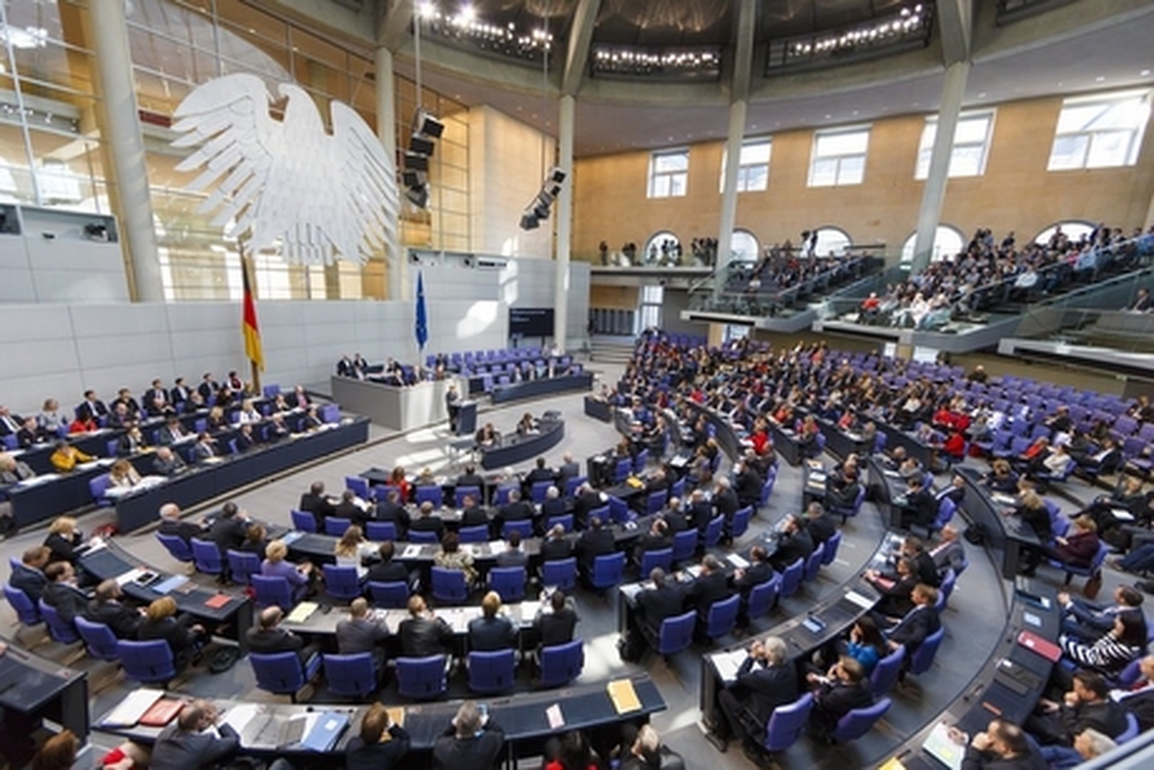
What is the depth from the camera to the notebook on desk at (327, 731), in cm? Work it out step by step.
Opposite edges: (338, 710), (313, 751)
Physical size parallel to the image plane ≈ 33.0 cm
Apparent size = √((338 − 313)² + (751 − 710)²) = 48 px
Focal length ≈ 500 px
Depth = focal length × physical size / apparent size = 500 × 33.0 / 48 = 343.8 cm
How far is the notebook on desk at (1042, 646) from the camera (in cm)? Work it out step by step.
Opposite edges: (1018, 635), (1060, 656)
Physical size parallel to the image plane ≈ 41.9 cm
Apparent size = √((1060 − 1018)² + (656 − 635)²) = 47 px
Depth = focal length × physical size / apparent size = 500 × 41.9 / 47 = 445.7 cm
